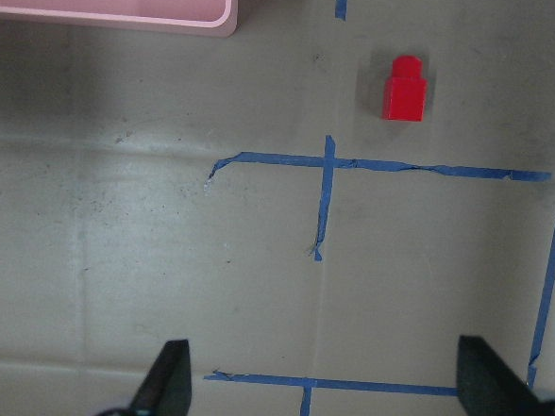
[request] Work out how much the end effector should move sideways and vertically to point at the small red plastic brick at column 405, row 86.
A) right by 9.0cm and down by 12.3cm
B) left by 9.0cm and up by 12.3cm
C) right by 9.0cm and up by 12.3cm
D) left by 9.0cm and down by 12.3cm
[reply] C
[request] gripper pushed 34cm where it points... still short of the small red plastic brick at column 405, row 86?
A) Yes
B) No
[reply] B
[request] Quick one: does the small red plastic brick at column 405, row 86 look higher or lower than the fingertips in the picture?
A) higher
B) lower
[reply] A
